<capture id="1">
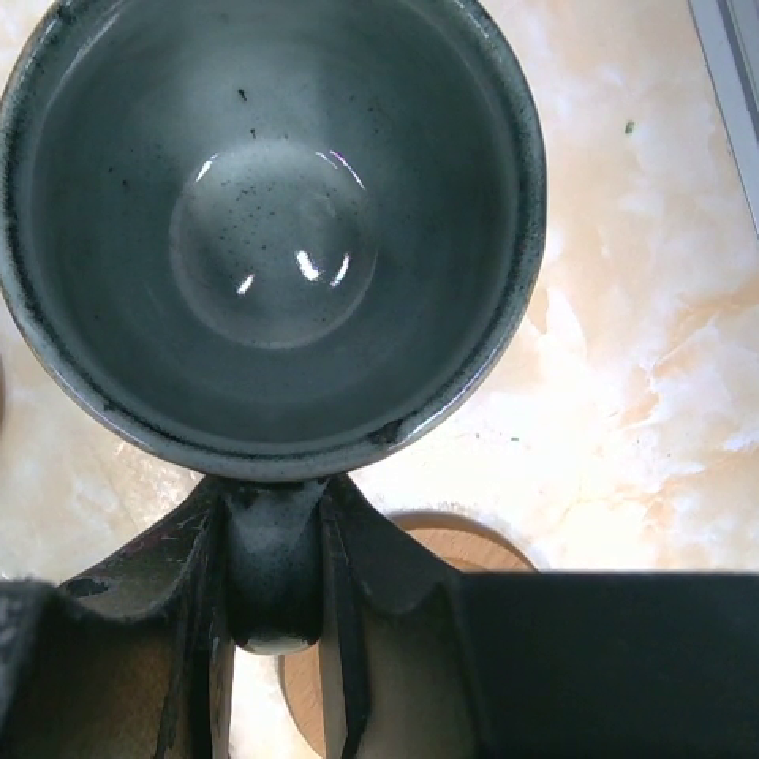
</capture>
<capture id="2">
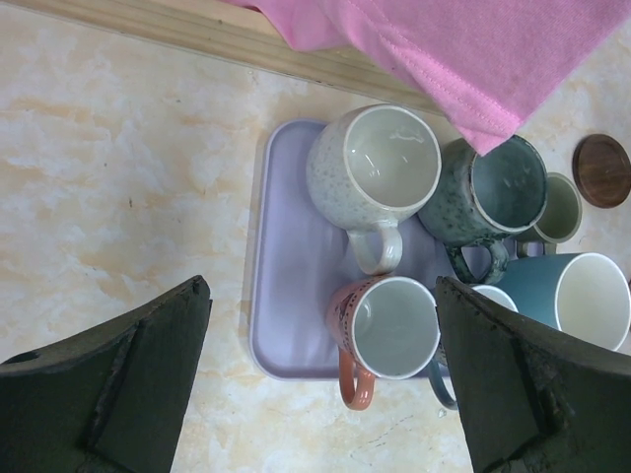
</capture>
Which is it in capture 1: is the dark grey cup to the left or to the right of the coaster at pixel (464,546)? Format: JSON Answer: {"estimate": "left"}
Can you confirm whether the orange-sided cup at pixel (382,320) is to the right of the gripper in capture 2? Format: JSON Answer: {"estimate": true}
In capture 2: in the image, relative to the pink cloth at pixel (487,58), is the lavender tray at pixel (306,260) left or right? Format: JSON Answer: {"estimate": "left"}
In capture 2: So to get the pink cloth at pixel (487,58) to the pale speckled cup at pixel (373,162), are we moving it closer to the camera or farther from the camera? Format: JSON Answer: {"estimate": "farther"}
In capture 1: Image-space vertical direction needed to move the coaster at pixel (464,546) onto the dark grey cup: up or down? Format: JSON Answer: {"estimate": "up"}
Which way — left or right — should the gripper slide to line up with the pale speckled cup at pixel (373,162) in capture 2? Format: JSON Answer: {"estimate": "right"}
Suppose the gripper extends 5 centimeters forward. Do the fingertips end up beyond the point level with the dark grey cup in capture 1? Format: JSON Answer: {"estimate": true}
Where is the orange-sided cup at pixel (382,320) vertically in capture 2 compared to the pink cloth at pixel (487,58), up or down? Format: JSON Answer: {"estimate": "down"}
